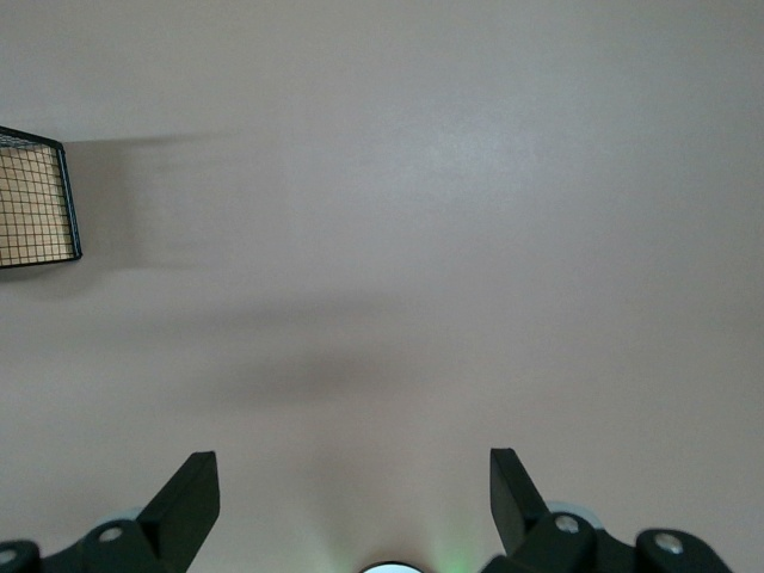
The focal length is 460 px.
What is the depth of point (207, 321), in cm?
65.0
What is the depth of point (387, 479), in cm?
68.1
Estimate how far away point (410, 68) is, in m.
0.59
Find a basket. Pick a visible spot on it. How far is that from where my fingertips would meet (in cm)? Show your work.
Where the fingertips would meet: at (354, 456), depth ≈ 16.4 cm
Basket: at (36, 197), depth ≈ 59.9 cm
Ahead = object depth - fingertip depth = 59.9 - 16.4 = 43.5 cm
Right of the fingertips ≈ -44.6 cm
Down from the fingertips ≈ -17.9 cm
Distance = √(ahead² + right² + down²) = √(43.5² + (-44.6)² + (-17.9)²) = 64.8 cm
